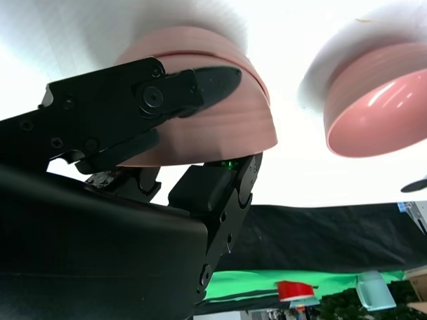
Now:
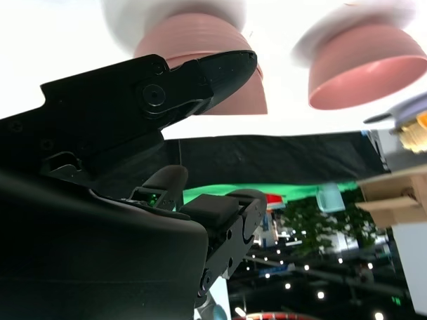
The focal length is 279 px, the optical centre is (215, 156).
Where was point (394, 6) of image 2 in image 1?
[417, 24]
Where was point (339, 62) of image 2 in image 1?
[359, 84]
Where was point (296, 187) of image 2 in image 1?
[330, 275]
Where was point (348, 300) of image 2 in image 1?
out of view
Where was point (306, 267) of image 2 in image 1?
out of view
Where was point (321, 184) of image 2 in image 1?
[360, 273]
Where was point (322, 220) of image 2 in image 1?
out of view
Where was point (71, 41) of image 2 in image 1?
[43, 69]
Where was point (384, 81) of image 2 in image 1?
[421, 117]
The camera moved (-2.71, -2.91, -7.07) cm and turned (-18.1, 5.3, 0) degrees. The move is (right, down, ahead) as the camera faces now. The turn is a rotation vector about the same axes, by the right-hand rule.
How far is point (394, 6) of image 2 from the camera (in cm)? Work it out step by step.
In image 1: (417, 24)
Lens distortion: small
With the camera's turn undone = (417, 24) rotated by (18.1, -5.3, 0) degrees = (420, -92)
Disparity in y = -92 - 6 = -98 px
Pixels from centre = -92 - 156 = -248 px
Depth = (focal length × move down - pixels from centre × move ahead) / disparity = (279 × (-2.91) - (-248) × (-7.07)) / (-98) = (-811.89 - 1753.36) / (-98) = -2565.25 / (-98) = 26.2 cm
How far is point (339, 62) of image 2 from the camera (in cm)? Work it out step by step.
In image 1: (359, 84)
Lens distortion: small
With the camera's turn undone = (359, 84) rotated by (18.1, -5.3, 0) degrees = (345, -16)
Disparity in y = -16 - 62 = -78 px
Pixels from centre = -16 - 156 = -172 px
Depth = (focal length × move down - pixels from centre × move ahead) / disparity = (279 × (-2.91) - (-172) × (-7.07)) / (-78) = (-811.89 - 1216.04) / (-78) = -2027.93 / (-78) = 26.0 cm
